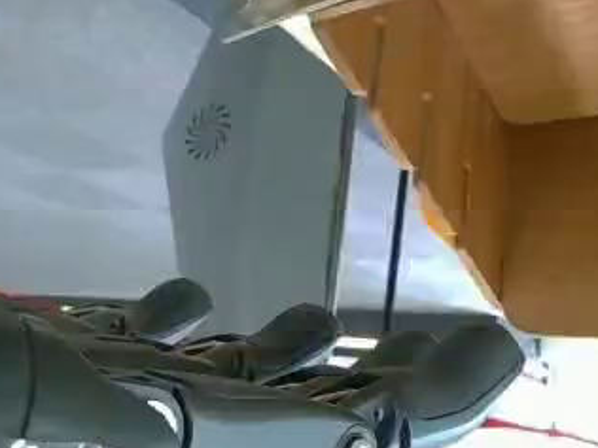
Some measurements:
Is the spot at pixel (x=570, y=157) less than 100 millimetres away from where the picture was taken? nope
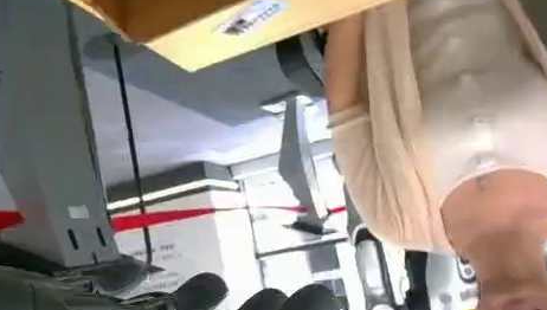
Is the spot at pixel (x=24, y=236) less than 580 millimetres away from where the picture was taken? nope
